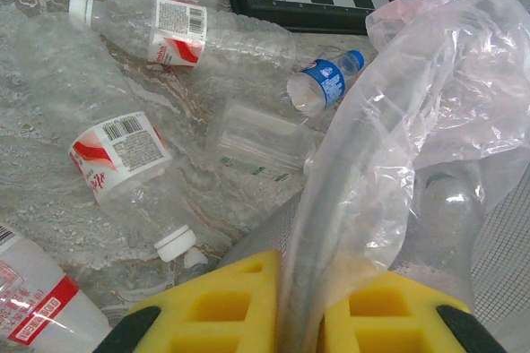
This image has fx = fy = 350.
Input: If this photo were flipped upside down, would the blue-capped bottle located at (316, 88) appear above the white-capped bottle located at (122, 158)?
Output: no
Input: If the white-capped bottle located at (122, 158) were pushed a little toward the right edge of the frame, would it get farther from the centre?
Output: no
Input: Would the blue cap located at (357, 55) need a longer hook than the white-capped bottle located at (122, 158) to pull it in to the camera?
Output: yes
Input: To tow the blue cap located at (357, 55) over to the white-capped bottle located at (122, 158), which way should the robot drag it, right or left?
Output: left
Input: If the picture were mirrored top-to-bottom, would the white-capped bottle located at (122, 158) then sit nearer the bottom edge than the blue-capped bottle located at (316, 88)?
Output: no
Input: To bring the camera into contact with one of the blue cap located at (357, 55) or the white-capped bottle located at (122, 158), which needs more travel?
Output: the blue cap
